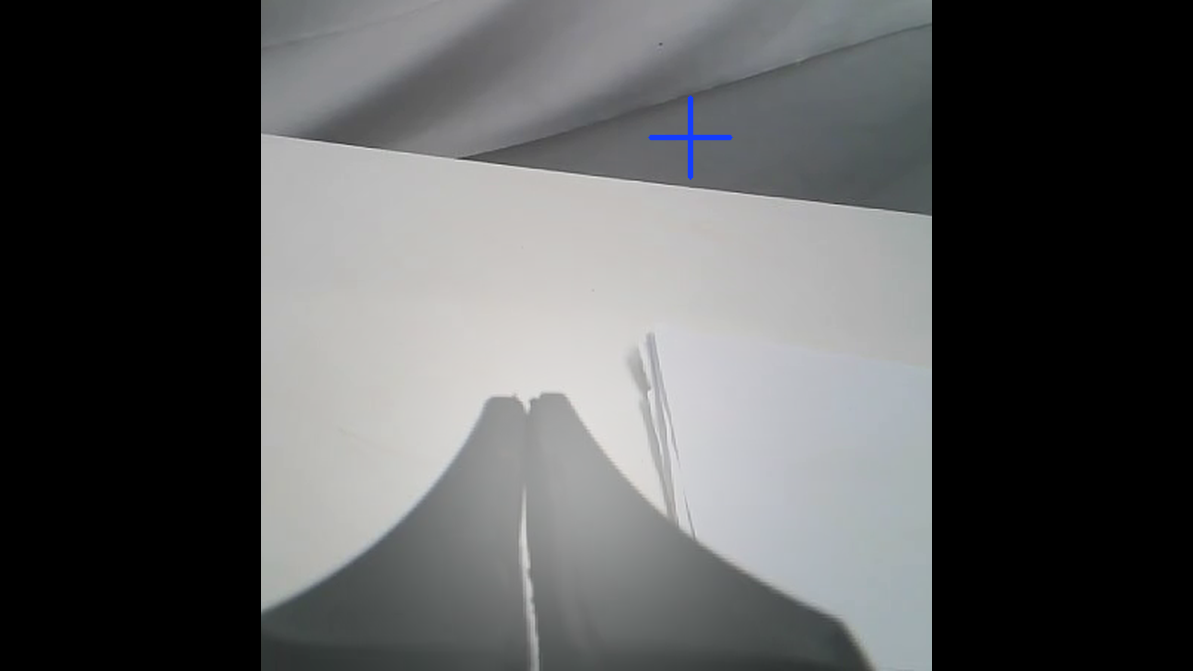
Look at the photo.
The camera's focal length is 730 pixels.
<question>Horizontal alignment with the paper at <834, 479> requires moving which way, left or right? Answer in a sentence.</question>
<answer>To grasp the paper at <834, 479>, the jaws have to slide right.</answer>
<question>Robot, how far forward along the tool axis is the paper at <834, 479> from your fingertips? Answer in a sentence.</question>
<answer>Measured along the approach axis, the fingertips are short of the paper at <834, 479> by 8.6 inches.</answer>
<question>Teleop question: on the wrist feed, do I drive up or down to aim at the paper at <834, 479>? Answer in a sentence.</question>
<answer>For the fingers to point right at the paper at <834, 479>, the wrist-cam view says move down.</answer>
